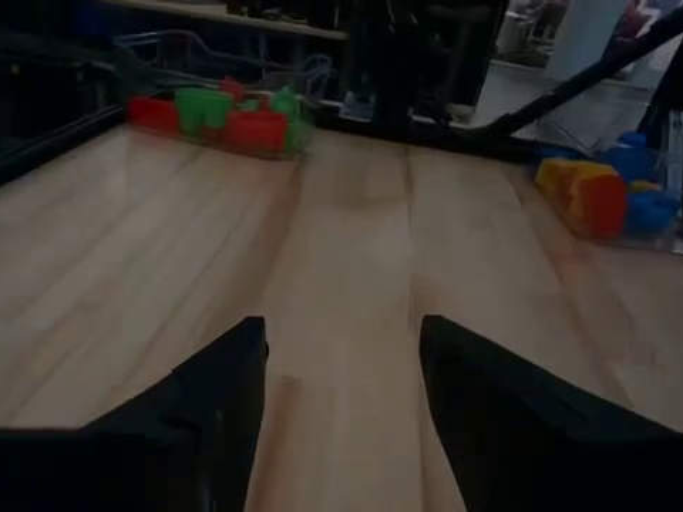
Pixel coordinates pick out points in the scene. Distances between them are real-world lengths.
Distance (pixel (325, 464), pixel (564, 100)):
66.3 centimeters.
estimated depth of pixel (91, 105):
224.5 centimeters.
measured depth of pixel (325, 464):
22.7 centimeters.
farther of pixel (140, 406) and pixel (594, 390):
Pixel (594, 390).
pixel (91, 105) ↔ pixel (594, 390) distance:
255.4 centimeters.
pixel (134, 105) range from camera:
59.4 centimeters.
